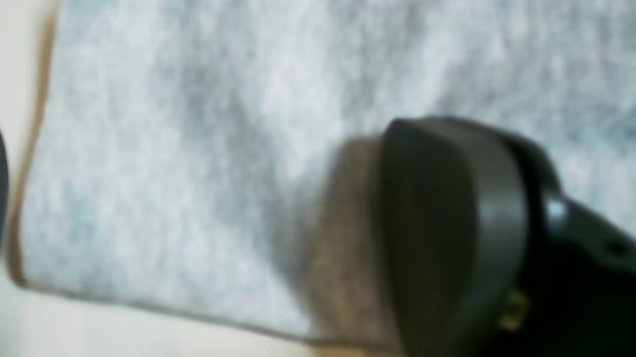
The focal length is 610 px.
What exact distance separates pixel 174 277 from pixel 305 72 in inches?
2.03

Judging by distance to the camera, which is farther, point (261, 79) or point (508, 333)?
point (261, 79)

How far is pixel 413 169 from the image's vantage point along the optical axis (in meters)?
0.092

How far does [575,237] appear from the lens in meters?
0.078

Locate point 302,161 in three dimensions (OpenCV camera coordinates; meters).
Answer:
(-0.004, -0.003, 0.125)

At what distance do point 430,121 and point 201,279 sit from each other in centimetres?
5.9

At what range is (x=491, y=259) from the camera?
75 mm

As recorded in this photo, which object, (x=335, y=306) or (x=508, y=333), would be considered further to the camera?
(x=335, y=306)

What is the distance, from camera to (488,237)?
0.245 feet

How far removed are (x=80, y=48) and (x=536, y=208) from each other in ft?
0.368

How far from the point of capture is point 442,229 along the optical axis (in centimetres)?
8.3

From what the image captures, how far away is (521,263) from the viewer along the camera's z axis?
0.257ft

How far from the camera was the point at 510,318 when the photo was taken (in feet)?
0.271

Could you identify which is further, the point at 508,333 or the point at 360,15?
the point at 360,15

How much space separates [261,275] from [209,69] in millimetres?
47

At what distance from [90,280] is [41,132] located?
3.9cm

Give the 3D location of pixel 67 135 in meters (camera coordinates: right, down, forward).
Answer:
(-0.060, -0.011, 0.138)

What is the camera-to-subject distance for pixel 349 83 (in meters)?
0.128

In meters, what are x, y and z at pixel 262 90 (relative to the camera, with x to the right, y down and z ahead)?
(-0.012, -0.019, 0.128)

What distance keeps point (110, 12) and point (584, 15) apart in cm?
10.1

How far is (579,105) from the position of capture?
0.120m
